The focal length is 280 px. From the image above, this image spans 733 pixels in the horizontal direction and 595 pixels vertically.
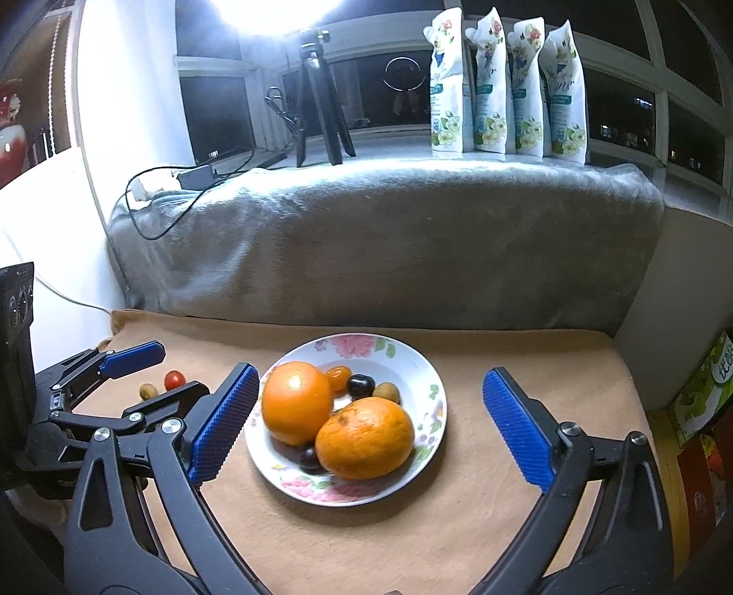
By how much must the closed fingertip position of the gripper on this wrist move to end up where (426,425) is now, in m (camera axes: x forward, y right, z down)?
(0.078, 0.046, 0.074)

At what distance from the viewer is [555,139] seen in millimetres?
309

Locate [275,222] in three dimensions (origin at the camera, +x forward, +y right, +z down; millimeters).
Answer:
(260, -91, -65)

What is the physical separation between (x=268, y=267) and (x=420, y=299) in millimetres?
164

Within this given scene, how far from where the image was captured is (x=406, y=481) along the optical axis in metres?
0.163

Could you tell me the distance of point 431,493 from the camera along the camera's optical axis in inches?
6.89

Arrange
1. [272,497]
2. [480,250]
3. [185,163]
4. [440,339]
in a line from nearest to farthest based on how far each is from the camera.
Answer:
[272,497], [480,250], [440,339], [185,163]

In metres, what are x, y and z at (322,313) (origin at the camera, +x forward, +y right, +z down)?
(0.315, -0.052, 0.027)

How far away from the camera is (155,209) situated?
0.981ft

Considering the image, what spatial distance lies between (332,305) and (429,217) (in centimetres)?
14.0

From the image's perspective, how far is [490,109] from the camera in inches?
12.17

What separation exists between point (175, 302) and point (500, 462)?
1.522 ft

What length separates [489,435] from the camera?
0.206 metres

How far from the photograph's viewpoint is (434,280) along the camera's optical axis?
0.888ft

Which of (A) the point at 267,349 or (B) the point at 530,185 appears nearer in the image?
(B) the point at 530,185

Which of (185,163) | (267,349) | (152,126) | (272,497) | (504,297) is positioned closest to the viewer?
(272,497)

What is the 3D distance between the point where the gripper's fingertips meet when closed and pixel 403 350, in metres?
0.150

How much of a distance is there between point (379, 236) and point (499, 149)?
0.244m

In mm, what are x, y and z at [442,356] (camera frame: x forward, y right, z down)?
(279, 77, 70)

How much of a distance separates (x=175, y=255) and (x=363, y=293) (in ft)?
0.871

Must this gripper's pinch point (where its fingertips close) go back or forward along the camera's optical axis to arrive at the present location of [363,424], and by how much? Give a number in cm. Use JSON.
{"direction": "forward", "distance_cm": 3.9}

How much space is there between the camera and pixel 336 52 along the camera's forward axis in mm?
710

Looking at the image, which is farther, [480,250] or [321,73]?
[321,73]

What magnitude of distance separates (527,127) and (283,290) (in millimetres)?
395

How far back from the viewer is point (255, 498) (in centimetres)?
17.9

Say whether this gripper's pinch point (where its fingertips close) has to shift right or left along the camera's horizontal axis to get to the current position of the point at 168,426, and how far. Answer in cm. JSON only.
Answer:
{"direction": "left", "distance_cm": 6.2}

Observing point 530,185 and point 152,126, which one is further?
point 152,126
